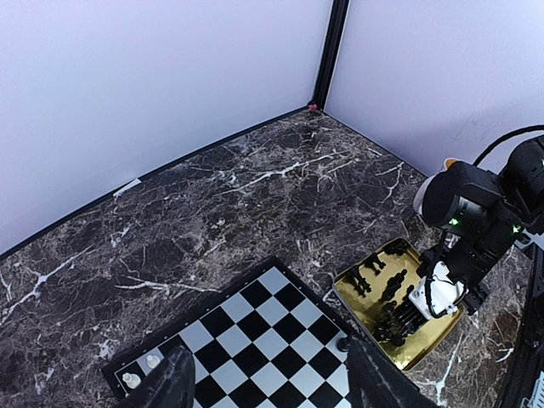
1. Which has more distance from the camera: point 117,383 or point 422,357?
point 422,357
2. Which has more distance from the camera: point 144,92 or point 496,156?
point 496,156
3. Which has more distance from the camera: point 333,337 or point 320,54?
point 320,54
